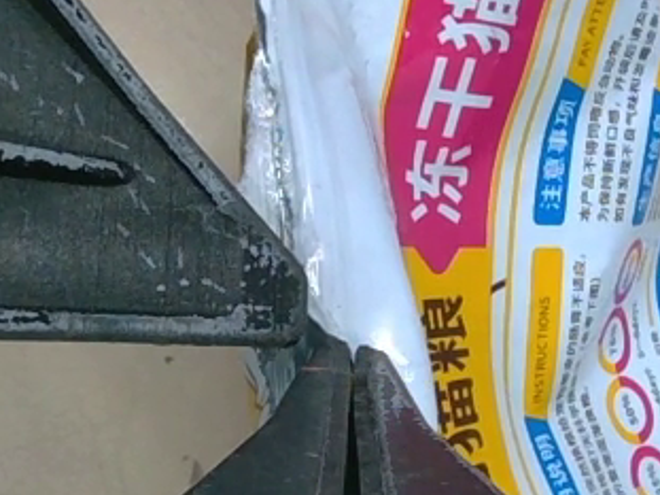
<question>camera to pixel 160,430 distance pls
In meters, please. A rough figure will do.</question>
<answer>0.40 meters.</answer>
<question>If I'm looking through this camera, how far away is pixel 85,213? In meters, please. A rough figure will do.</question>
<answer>0.13 meters.</answer>
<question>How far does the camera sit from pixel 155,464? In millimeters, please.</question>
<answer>397 millimeters.</answer>
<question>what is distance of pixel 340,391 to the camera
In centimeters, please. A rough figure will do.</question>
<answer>12 centimeters.</answer>
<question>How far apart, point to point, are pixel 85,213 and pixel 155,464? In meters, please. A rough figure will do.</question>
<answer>0.29 meters.</answer>
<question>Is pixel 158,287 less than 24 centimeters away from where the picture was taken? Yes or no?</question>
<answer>Yes.</answer>
